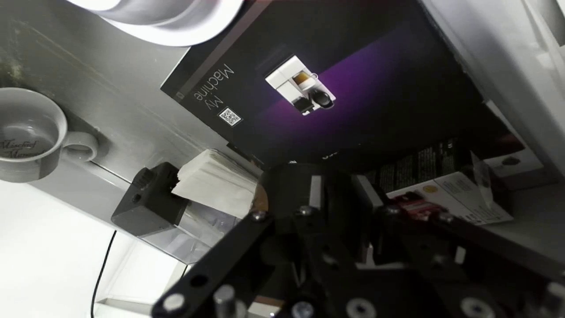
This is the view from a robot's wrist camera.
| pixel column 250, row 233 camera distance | 11.3 centimeters |
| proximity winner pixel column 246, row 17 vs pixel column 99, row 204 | pixel column 246, row 17 |
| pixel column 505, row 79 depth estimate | 11.4 centimeters |
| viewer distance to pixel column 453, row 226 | 11.6 centimeters |
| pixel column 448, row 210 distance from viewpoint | 24.3 centimeters |
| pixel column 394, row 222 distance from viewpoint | 11.8 centimeters |
